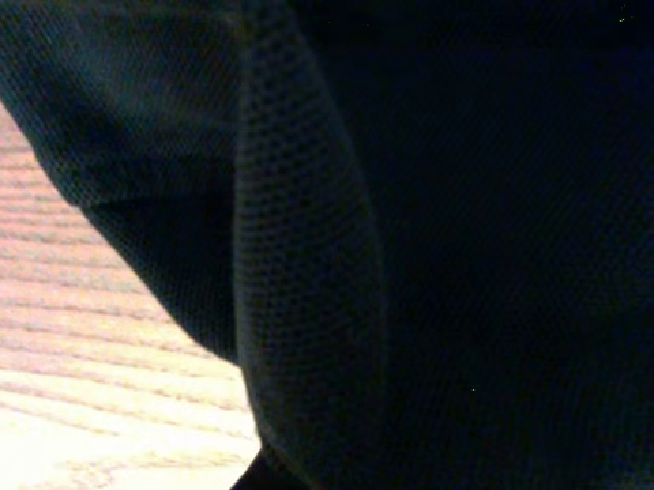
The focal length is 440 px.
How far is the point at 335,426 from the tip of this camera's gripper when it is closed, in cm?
2.9

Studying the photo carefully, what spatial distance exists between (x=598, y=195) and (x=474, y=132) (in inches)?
0.86

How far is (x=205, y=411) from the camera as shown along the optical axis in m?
0.108

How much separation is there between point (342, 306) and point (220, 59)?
0.042 meters

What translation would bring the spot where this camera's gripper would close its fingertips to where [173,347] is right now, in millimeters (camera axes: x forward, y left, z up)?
(4, 34, 11)

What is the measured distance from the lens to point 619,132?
65 millimetres

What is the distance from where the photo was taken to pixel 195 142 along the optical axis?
7.7 centimetres

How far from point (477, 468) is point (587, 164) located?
0.055 m

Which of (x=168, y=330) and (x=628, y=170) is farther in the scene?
(x=168, y=330)

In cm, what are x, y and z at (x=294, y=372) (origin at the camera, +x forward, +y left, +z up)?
(6.5, 0.5, -1.9)

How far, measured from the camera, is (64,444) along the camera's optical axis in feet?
0.414

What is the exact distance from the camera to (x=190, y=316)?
0.086 metres

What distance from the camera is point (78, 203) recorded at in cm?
8.2

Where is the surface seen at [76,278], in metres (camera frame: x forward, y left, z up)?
(0.095, 0.054, -0.007)

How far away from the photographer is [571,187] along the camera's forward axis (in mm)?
69

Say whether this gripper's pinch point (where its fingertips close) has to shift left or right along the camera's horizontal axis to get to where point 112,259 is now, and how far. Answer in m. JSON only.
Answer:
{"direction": "left", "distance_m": 0.044}

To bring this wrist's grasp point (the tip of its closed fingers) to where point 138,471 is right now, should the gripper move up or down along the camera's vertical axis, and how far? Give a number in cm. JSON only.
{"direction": "down", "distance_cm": 3.1}

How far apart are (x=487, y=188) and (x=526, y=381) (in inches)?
1.47

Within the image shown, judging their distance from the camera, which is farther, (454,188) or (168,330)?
(168,330)

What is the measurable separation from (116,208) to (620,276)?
89mm

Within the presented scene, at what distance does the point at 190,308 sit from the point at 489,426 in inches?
2.36

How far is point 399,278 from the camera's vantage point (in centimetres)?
7.9

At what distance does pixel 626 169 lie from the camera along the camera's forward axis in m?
0.067

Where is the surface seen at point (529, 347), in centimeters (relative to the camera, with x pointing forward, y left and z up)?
(8.0, -3.7, -1.9)

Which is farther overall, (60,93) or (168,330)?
(168,330)
